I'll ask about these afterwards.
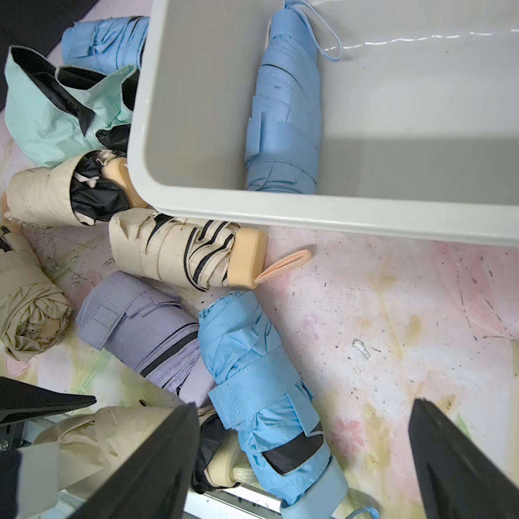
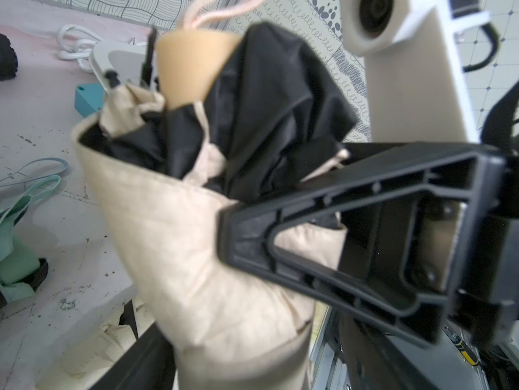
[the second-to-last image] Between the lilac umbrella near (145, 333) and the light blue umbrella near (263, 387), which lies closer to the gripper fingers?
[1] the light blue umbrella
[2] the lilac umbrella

[1] the light blue umbrella

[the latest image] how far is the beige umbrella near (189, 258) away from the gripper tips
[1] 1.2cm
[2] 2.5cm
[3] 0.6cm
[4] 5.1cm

[4] 5.1cm

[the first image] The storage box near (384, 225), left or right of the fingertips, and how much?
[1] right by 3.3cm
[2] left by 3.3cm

[1] right by 3.3cm

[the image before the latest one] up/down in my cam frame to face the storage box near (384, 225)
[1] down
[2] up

[2] up

